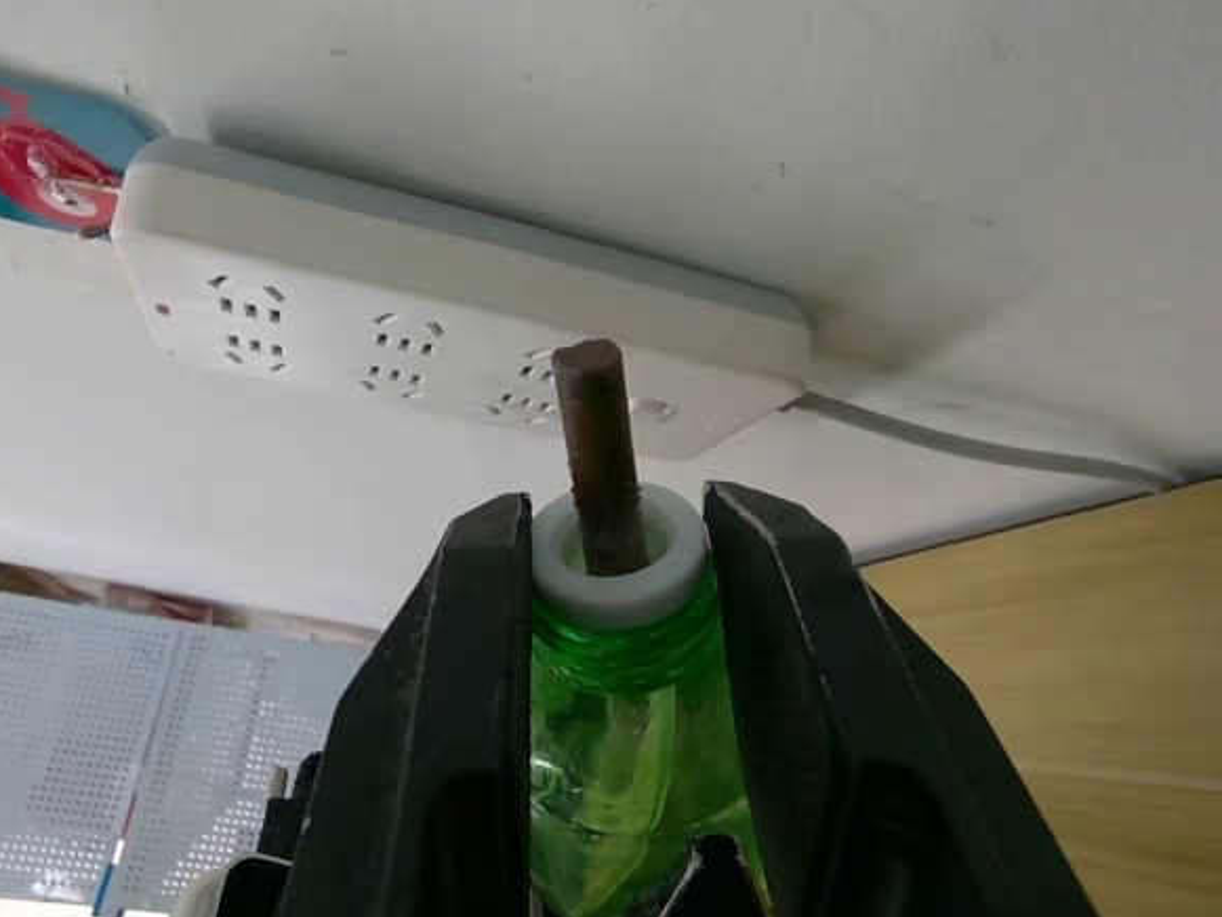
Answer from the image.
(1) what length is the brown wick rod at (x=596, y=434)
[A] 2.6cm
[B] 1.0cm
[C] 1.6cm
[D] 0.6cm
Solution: A
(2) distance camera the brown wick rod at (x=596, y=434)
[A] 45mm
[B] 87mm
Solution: B
